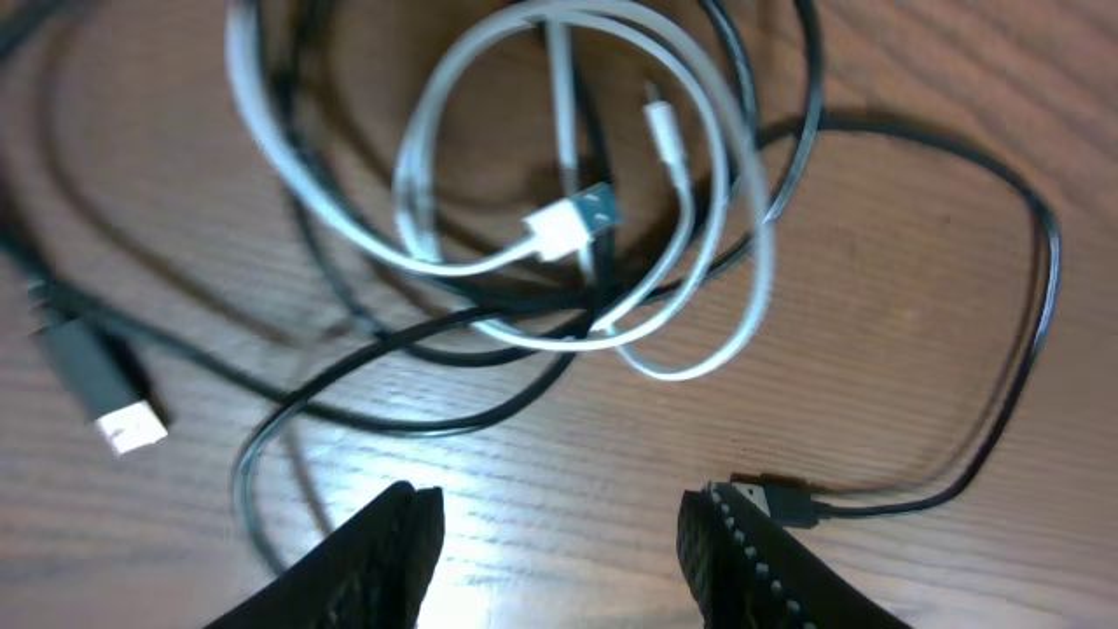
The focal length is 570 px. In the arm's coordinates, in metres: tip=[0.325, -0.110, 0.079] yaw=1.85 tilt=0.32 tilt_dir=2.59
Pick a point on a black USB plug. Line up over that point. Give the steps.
Black USB plug: at (95, 364)
Spot straight below the gripper: (493, 355)
Error right in the image ≈ -0.109 m
Error up in the image ≈ 0.005 m
Image right, in the arm's axes = (cos(yaw), sin(yaw)) = (cos(1.85), sin(1.85)) = (-0.276, 0.961)
Image up, in the arm's axes = (-sin(yaw), cos(yaw)) = (-0.961, -0.276)
Move = error right × image right + error up × image up = -0.109 × (-0.276, 0.961) + 0.005 × (-0.961, -0.276) = (0.025, -0.106) m
Target = tip + move = (0.325, -0.110) + (0.025, -0.106) = (0.350, -0.216) m
Length of the move = √(0.025² + (-0.106)²) = 0.109 m
Lined up before moving (within 0.02 m)? 0.109 ≥ 0.02, so no
